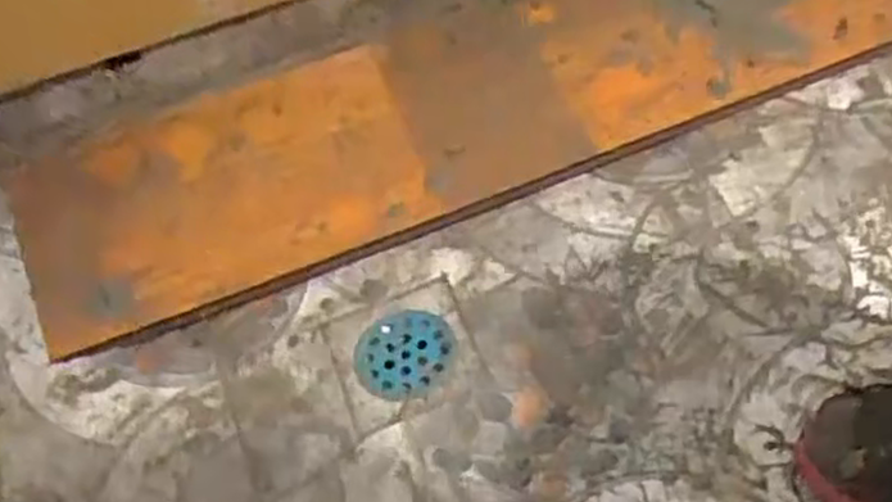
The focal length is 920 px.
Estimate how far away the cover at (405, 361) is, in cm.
69.4
